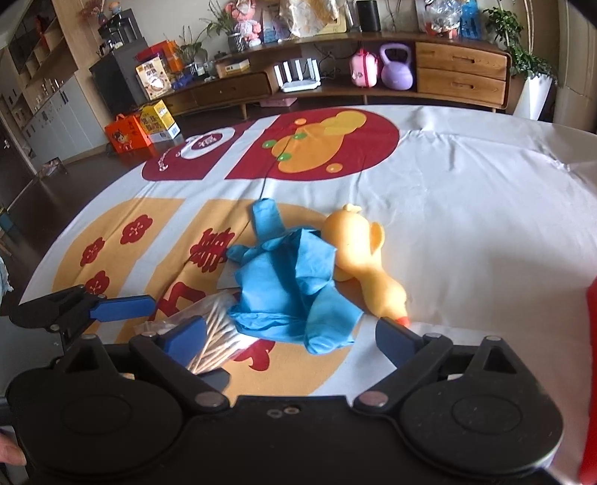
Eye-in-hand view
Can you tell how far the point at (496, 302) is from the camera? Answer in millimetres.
Around 165 mm.
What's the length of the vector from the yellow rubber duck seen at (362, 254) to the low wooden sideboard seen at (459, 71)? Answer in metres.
~1.392 m
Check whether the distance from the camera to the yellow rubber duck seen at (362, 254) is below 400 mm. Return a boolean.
true
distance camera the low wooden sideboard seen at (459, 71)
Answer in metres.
0.951 m or so.
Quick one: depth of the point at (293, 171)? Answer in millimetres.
I'd estimate 320 mm.
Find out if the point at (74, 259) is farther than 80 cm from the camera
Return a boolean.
false
